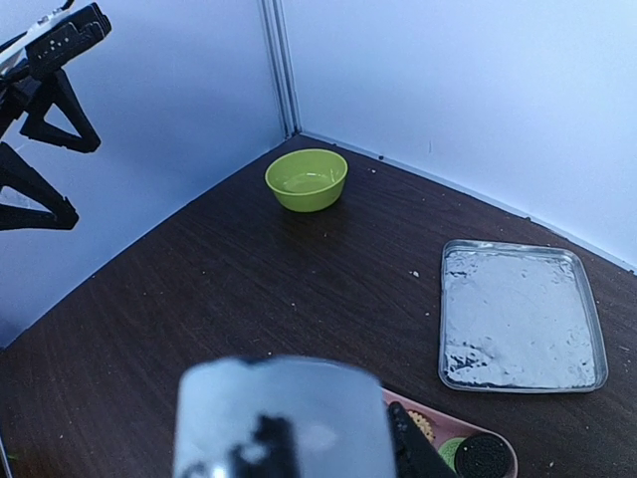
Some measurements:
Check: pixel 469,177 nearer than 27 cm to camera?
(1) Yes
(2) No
2
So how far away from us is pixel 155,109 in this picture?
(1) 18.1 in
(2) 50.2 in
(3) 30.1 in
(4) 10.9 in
1
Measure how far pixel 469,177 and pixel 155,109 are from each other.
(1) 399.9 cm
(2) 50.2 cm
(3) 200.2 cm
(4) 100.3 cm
2
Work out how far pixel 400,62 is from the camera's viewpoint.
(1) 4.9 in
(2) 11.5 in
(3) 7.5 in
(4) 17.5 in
4
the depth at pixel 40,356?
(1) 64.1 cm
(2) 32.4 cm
2
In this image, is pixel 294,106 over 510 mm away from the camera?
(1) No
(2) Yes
2
